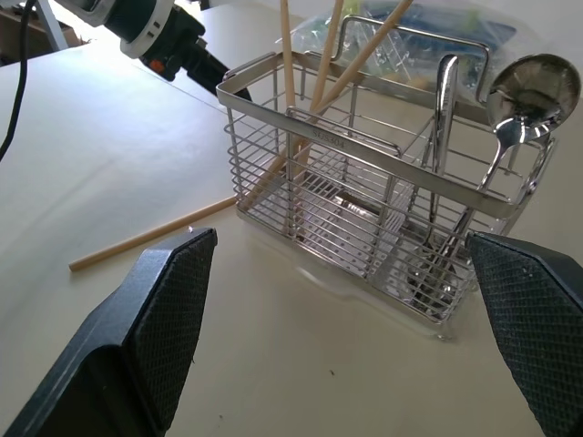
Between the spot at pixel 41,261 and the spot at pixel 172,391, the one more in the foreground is the spot at pixel 172,391.
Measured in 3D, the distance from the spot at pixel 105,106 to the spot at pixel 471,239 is 55.9cm.
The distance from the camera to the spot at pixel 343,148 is 20.4cm.
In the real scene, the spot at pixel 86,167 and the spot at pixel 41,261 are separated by 14.0cm, point to point.
